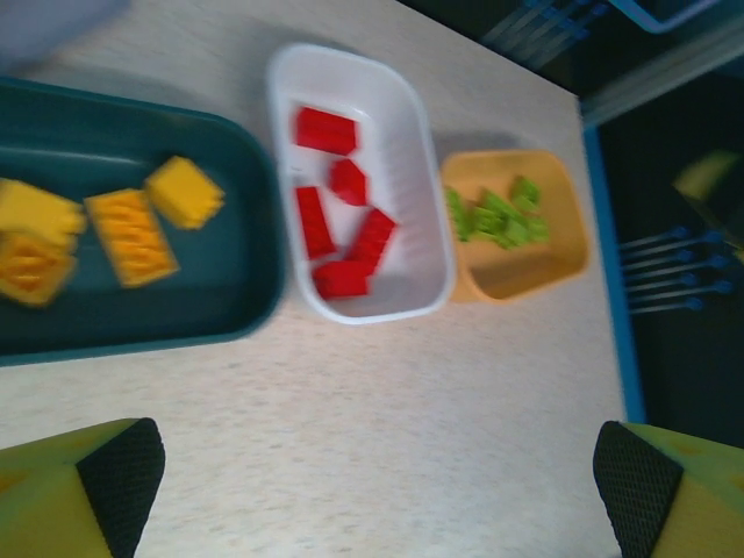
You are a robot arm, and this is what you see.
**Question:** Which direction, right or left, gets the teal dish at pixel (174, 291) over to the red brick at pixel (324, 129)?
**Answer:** Right

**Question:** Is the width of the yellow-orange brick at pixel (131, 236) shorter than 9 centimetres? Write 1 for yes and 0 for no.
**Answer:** 1

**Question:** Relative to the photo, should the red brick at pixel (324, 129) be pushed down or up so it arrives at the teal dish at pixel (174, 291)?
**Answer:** Down

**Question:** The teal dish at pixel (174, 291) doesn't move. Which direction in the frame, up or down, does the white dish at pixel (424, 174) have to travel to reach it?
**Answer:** Down

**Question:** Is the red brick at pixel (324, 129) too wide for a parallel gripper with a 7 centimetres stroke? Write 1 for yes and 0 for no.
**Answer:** 0

